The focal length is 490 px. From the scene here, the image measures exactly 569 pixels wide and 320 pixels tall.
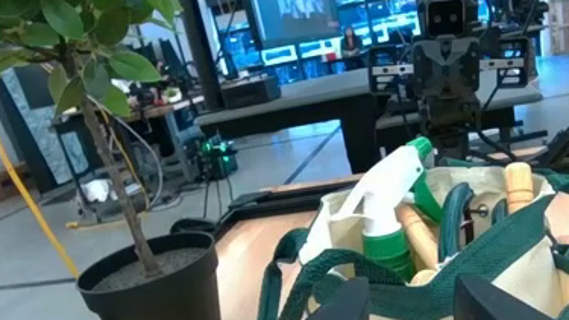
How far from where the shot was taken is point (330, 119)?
1187mm

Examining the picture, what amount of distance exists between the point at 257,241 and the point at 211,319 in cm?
27.5

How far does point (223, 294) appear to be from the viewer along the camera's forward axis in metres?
0.577

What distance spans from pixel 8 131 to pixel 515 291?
231.53 inches

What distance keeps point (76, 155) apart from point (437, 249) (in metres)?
5.654

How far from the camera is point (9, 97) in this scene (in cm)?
532.2

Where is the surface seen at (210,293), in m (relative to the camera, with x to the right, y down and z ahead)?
(-0.067, 0.123, 0.455)

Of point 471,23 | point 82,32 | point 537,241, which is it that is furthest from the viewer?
point 471,23

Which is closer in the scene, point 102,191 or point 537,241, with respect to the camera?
point 537,241

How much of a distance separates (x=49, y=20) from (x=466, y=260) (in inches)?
11.78

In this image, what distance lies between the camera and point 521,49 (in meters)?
0.532

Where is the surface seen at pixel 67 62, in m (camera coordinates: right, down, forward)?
(-0.147, -0.065, 0.372)

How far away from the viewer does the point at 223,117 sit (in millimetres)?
1264

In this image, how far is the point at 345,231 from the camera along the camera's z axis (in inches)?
12.77

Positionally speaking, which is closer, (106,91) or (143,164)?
(106,91)

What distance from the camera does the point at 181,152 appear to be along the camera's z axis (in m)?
4.953

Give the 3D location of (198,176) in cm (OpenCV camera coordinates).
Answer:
(-82.9, 17.6, 503.6)

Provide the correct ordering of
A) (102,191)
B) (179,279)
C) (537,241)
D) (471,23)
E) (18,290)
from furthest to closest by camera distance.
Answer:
(102,191) → (18,290) → (471,23) → (179,279) → (537,241)

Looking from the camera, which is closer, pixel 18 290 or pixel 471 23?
pixel 471 23

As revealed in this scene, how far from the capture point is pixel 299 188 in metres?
0.908

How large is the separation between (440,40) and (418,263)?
317 mm

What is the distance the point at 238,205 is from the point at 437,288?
703 mm

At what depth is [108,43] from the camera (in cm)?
37.0
